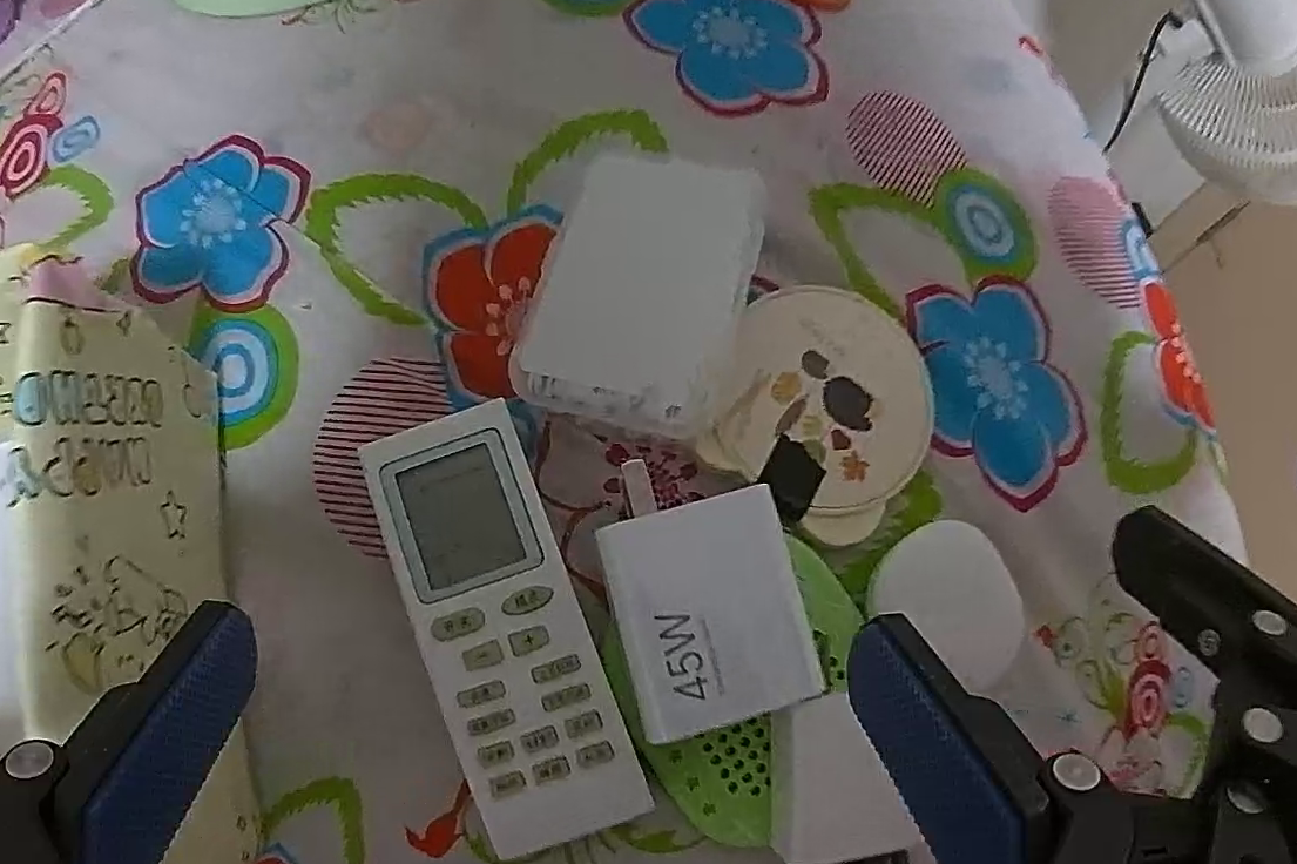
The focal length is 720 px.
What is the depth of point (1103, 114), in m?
0.471
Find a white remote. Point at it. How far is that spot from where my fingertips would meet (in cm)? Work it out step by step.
Where the fingertips would meet: at (545, 590), depth ≈ 13.1 cm
White remote: at (549, 762), depth ≈ 16.9 cm
Ahead = object depth − fingertip depth = 16.9 − 13.1 = 3.8 cm
Right of the fingertips ≈ 0.1 cm
Down from the fingertips ≈ 5.7 cm
Straight-line distance = √(ahead² + right² + down²) = √(3.8² + 0.1² + 5.7²) = 6.9 cm
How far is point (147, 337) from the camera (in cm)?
17.4
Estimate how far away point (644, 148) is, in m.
0.247
